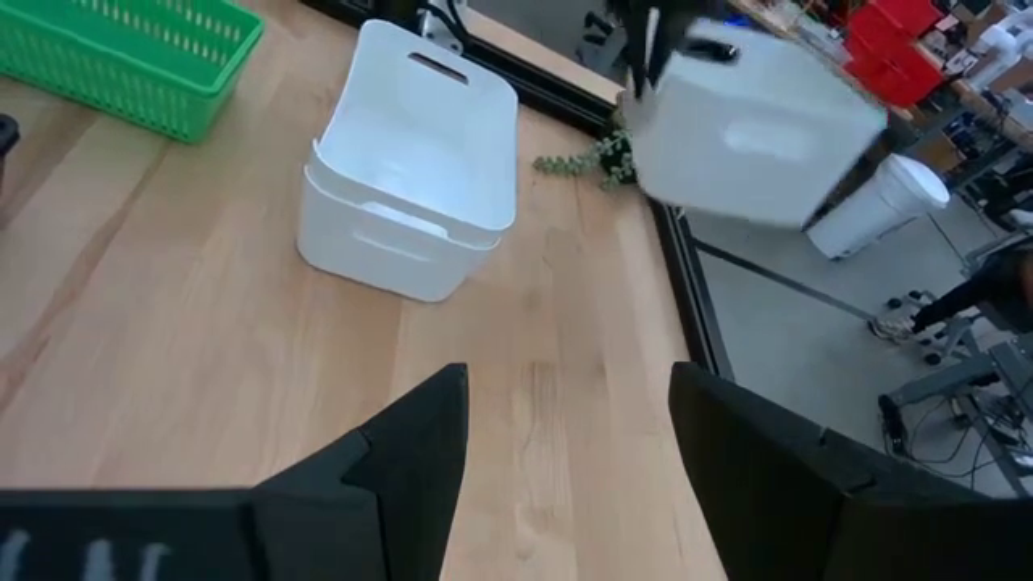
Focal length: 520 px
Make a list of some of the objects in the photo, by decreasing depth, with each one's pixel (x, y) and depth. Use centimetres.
- office chair: [957, 339], 252.8 cm
- red plastic bin: [904, 78], 230.0 cm
- red plastic bin: [870, 31], 220.7 cm
- green plant: [612, 154], 60.1 cm
- green plastic basket: [167, 66], 41.4 cm

